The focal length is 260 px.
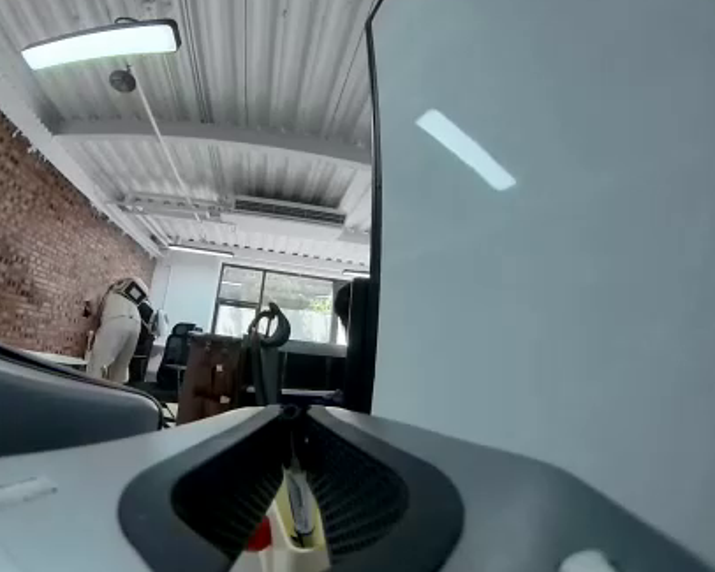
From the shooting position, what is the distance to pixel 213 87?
1600 mm

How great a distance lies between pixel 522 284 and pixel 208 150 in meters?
3.048

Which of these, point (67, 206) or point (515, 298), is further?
point (67, 206)

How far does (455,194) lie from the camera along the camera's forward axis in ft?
0.667

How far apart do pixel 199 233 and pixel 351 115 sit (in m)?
3.179

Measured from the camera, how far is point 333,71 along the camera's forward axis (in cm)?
160.8

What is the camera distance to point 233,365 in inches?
51.65

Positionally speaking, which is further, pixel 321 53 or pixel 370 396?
pixel 321 53

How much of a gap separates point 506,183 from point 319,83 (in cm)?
215.6

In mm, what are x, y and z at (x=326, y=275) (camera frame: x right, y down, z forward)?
(-535, -186, 4651)

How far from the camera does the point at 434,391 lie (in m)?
0.189

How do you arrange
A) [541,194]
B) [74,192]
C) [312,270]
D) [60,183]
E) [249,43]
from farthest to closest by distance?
[312,270] > [74,192] > [60,183] > [249,43] > [541,194]

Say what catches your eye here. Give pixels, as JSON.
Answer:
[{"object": "strip light", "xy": [103, 46]}, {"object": "brick wall", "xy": [6, 194]}]

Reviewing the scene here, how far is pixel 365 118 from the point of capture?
81.81 inches

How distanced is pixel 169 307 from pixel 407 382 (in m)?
4.688

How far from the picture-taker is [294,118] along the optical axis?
79.92 inches

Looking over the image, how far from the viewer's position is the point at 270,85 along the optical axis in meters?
1.671

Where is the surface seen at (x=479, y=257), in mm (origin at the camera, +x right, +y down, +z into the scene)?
(82, -18, 176)
